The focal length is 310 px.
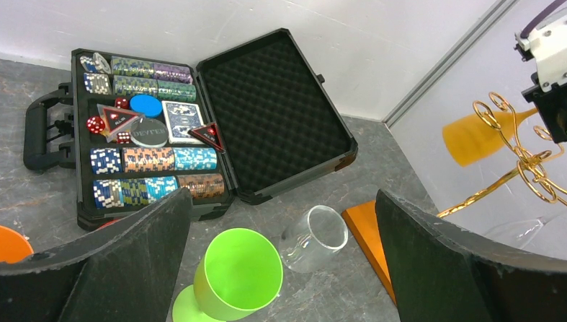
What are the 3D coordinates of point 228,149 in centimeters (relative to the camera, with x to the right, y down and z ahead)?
(-9.7, -2.1, 55.4)

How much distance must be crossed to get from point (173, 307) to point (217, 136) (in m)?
0.274

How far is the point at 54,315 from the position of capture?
0.062 meters

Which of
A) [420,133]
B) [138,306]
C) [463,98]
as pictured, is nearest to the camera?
[138,306]

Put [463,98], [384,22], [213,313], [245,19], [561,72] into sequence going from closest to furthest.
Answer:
[213,313] < [561,72] < [245,19] < [384,22] < [463,98]

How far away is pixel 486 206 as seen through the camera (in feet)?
2.532

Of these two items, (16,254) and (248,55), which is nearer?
(16,254)

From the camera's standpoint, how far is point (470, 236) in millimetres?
90

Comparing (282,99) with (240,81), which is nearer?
(282,99)

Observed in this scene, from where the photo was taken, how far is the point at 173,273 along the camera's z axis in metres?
0.126

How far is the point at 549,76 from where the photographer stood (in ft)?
1.124

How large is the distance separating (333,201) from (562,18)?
463mm

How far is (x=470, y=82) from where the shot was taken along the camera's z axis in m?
0.824

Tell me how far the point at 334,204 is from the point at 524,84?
540 millimetres

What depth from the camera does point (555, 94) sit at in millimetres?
351

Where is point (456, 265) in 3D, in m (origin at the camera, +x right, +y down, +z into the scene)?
(0.044, 0.027, 0.079)

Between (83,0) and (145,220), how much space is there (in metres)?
0.574

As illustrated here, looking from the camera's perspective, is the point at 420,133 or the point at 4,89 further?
the point at 420,133

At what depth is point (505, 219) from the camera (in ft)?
2.412

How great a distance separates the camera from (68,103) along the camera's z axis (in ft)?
1.574

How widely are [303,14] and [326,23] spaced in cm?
6.0

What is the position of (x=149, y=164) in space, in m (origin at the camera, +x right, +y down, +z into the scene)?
(-0.192, 0.006, 0.448)

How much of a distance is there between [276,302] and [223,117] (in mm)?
338
